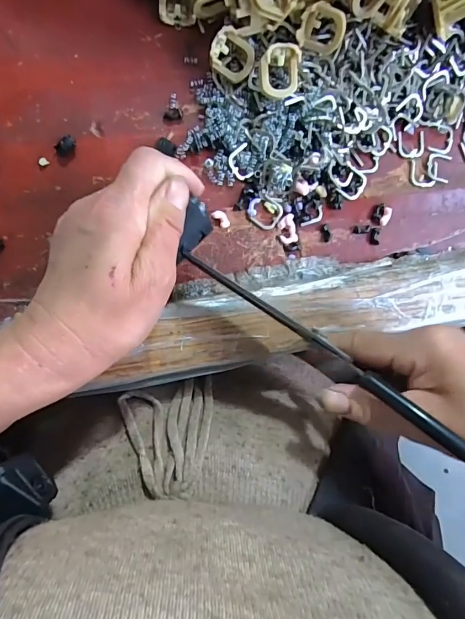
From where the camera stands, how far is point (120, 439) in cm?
23.0

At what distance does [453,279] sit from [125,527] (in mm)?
242

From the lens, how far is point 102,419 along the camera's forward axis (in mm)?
246

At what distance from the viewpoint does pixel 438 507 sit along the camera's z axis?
0.349m

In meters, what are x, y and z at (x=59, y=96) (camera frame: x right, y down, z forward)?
(-0.098, -0.121, 0.225)

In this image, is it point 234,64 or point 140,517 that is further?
point 234,64

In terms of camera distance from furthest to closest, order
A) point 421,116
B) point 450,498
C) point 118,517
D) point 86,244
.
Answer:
point 450,498
point 421,116
point 86,244
point 118,517

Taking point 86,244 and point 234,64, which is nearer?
point 86,244

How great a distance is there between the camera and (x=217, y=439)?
229mm

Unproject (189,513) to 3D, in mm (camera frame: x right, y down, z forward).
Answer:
(-16, 78, 151)

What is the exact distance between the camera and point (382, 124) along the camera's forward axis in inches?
9.88

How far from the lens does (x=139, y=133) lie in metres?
0.233

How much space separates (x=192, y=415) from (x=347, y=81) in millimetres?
222

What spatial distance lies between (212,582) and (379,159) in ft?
0.822

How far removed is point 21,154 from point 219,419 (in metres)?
0.194

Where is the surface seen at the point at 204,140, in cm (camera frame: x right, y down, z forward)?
(-1.7, -10.0, 23.5)

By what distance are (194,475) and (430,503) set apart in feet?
0.804

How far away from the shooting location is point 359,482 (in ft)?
0.818

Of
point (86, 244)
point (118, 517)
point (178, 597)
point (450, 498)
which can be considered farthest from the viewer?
point (450, 498)

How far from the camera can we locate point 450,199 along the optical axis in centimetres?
27.2

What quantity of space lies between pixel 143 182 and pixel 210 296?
85 mm

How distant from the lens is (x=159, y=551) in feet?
0.416
